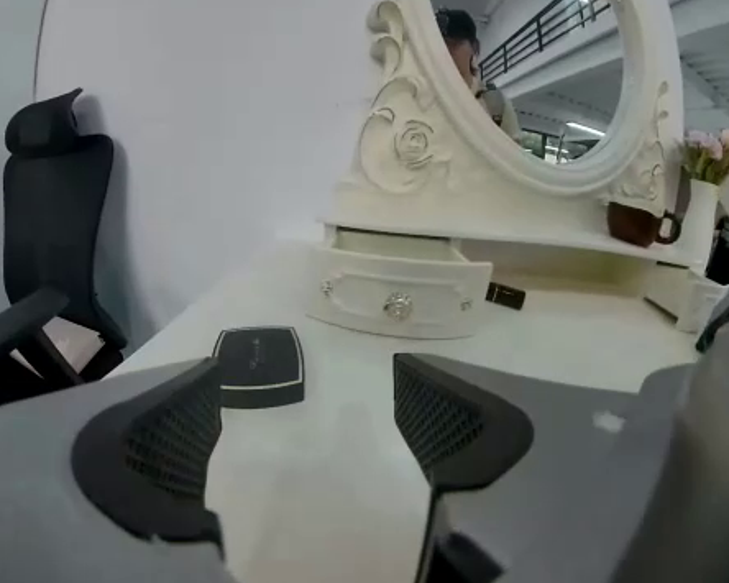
Give me the depth of the compact at (260, 365).
[A] 76 mm
[B] 166 mm
[B] 166 mm
How far from the camera would you say the surface at (348, 145) is?
[A] 372 mm
[B] 119 mm
[C] 210 mm
[A] 372 mm
The surface at (230, 234) is how far from the camera?
[A] 456 mm
[B] 305 mm
[C] 681 mm
[A] 456 mm
Checking: how far is the surface at (444, 324) from my camera right now?
[A] 237 mm
[B] 433 mm
[C] 789 mm
[D] 130 mm
[A] 237 mm
